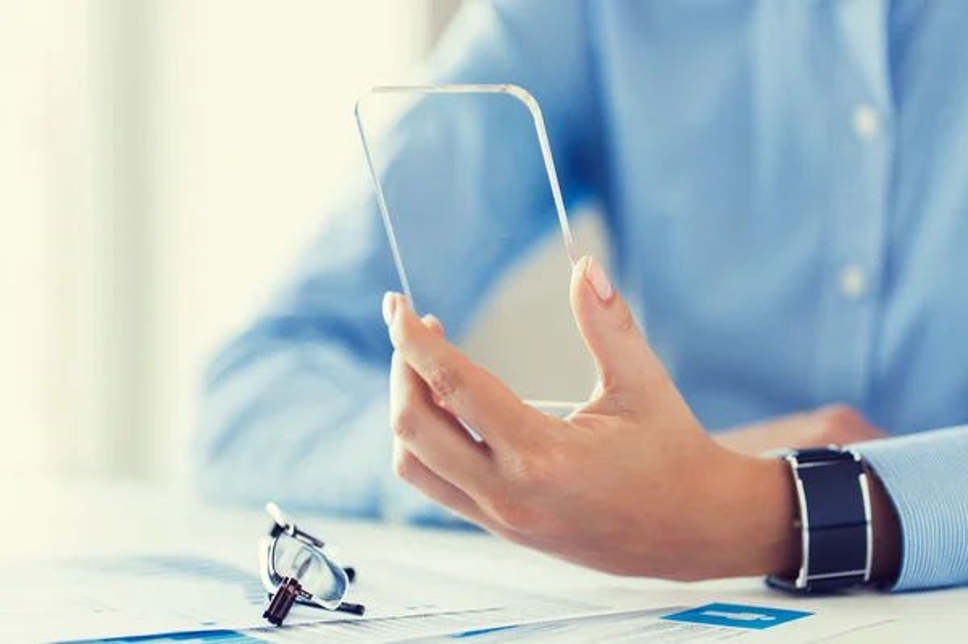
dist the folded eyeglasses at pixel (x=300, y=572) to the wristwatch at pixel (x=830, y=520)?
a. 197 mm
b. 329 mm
a. 197 mm

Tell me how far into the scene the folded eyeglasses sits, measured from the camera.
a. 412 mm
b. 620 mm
b. 620 mm

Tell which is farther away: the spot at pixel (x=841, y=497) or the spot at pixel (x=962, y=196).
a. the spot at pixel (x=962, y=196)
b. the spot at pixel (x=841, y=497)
a. the spot at pixel (x=962, y=196)

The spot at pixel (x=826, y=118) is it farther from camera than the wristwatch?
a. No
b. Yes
b. Yes

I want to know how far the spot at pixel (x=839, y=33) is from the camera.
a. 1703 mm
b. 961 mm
b. 961 mm

